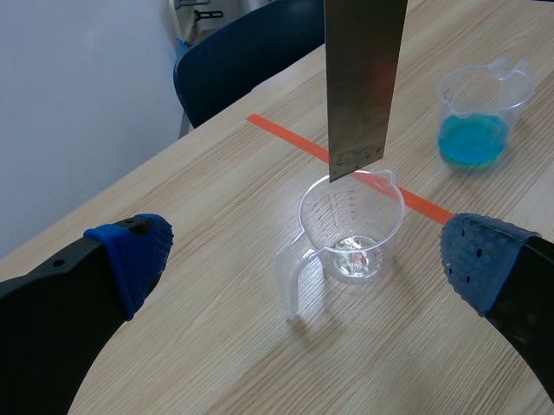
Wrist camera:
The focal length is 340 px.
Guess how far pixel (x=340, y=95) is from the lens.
About 22.9 centimeters.
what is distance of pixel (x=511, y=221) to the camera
About 35.2 centimeters.
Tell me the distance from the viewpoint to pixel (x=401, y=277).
About 34.2 centimeters.
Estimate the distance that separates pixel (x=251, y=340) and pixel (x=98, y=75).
About 116.4 centimeters.
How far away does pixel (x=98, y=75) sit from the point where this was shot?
About 114.3 centimeters.
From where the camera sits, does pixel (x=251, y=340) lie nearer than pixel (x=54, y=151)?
Yep.
